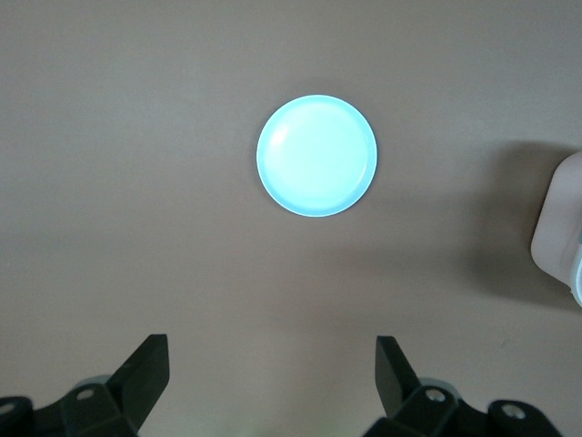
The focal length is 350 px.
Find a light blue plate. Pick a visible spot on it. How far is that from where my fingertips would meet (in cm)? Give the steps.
Where the fingertips would meet: at (271, 355), depth: about 16.4 cm
Light blue plate: at (316, 150), depth: about 55.0 cm
Forward = object depth - fingertip depth = 55.0 - 16.4 = 38.6 cm
Right of the fingertips: about 4.5 cm
Down from the fingertips: about -17.4 cm
Total distance = sqrt(forward^2 + right^2 + down^2) = sqrt(38.6^2 + 4.5^2 + (-17.4)^2) = 42.6 cm
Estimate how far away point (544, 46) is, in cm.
51.4
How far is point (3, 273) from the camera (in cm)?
62.3
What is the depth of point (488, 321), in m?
0.598
